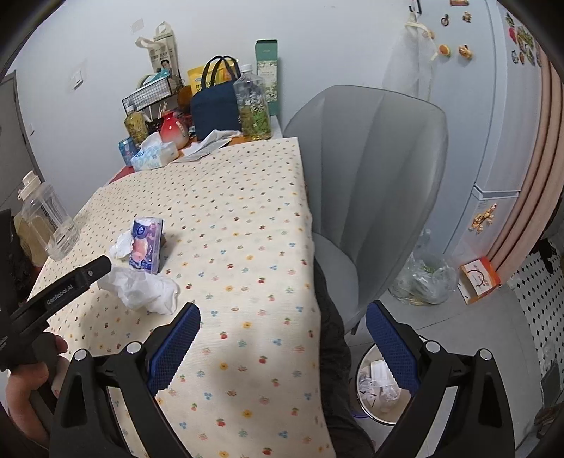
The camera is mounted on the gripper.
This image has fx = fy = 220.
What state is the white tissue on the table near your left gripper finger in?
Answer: It is crumpled.
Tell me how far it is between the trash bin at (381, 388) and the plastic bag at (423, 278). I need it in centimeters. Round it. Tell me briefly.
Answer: Best guess: 51 cm.
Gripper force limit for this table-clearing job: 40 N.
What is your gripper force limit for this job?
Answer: The gripper force limit is 40 N.
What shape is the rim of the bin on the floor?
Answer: Round
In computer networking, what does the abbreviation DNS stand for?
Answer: Domain Name System
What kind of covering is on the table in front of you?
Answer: A cream cloth with small floral dots
